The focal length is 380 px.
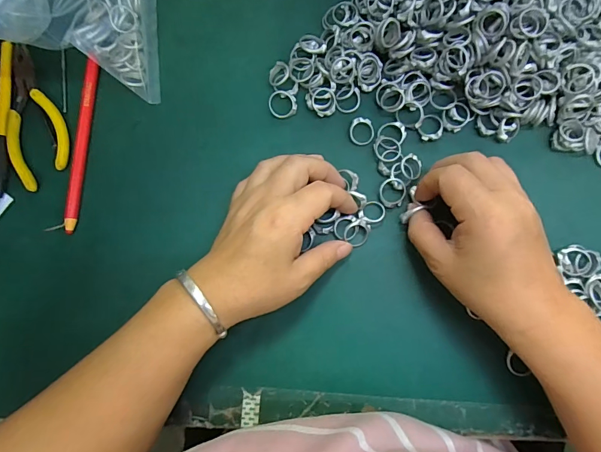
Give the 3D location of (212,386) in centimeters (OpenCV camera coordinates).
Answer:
(-6.6, 12.0, 28.4)

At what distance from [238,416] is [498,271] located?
0.21 m

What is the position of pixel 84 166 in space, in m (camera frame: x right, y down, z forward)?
(-0.174, -0.048, 0.304)

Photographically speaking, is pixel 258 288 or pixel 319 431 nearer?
pixel 319 431

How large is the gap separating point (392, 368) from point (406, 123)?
0.19 metres

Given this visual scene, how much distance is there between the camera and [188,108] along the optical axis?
318 millimetres

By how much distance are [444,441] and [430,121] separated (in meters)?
0.24

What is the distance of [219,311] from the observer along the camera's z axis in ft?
0.76

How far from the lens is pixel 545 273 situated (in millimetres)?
234

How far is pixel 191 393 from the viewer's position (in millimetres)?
284

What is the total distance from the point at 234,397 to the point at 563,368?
214mm

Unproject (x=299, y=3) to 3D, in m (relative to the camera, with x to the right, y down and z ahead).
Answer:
(-0.001, -0.191, 0.328)

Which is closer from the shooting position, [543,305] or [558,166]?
[543,305]

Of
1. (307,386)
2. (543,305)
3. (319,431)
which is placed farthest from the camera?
(307,386)

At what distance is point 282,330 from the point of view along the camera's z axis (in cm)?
28.9

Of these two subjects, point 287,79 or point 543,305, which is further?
point 287,79

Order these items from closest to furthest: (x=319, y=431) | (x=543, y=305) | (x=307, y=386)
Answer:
(x=319, y=431), (x=543, y=305), (x=307, y=386)

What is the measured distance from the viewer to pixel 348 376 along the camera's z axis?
11.22 inches

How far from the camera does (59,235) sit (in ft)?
0.98

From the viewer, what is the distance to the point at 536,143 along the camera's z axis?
31.4 centimetres

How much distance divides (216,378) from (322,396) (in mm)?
80

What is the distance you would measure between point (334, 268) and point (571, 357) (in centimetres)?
15.4

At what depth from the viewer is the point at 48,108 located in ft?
1.01
